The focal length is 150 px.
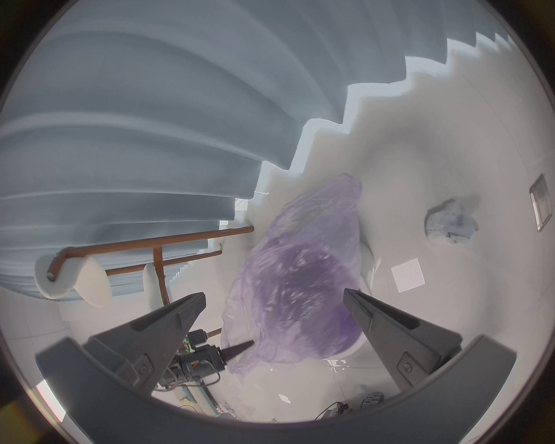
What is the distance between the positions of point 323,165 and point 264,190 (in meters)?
0.260

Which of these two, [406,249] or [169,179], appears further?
[169,179]

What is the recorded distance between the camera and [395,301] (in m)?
0.303

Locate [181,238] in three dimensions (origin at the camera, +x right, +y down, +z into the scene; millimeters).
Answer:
(-304, 47, 431)

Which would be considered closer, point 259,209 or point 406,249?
point 406,249

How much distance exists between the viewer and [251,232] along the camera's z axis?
0.646 meters

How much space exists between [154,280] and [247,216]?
0.442m

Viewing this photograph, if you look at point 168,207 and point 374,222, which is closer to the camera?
point 374,222

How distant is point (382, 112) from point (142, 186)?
2.155ft

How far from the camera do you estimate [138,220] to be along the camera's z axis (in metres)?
0.401

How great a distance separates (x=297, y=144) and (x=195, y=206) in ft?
1.414

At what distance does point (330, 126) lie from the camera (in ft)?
1.300

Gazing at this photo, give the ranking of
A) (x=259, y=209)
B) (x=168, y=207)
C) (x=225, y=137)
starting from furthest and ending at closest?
(x=259, y=209) → (x=168, y=207) → (x=225, y=137)

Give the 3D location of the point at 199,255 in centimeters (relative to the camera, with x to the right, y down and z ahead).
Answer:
(-41.5, 17.1, 75.2)

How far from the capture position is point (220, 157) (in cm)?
42.0

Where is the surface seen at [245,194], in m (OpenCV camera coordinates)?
(-0.114, -0.110, 0.551)

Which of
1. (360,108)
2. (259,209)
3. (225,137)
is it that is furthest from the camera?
(259,209)

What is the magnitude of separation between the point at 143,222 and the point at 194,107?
0.426m

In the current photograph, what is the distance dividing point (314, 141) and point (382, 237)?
1.150ft

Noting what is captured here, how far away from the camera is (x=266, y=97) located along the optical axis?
288mm

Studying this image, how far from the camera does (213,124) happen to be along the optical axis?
0.814 ft

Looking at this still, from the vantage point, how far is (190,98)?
0.647ft

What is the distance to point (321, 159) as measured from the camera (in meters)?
0.430
